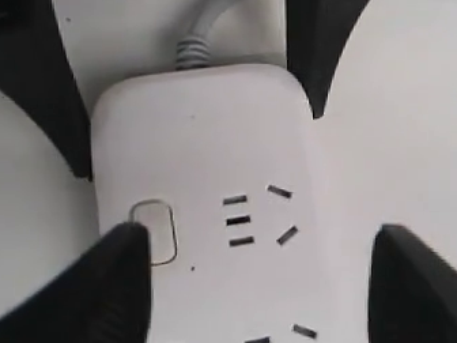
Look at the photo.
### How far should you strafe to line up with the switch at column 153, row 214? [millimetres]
30 millimetres to the left

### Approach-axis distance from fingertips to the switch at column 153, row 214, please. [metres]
0.075 metres

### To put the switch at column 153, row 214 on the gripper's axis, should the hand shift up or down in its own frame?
down

